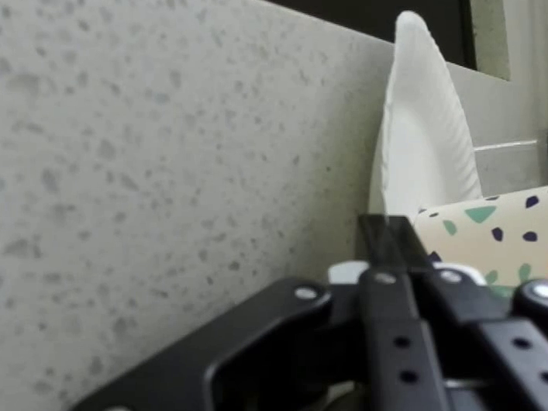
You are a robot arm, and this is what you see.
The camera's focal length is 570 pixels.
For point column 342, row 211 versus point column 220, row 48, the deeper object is point column 342, row 211.
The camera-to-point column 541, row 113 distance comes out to 84.8 cm.
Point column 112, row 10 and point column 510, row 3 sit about 63.3 cm from each other.
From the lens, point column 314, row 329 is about 11.9 cm away.
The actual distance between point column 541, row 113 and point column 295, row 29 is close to 78.4 cm.
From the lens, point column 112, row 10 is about 10.9 cm away.
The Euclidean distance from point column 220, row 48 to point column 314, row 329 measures 7.1 cm.
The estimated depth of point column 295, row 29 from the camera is 17.6 cm.
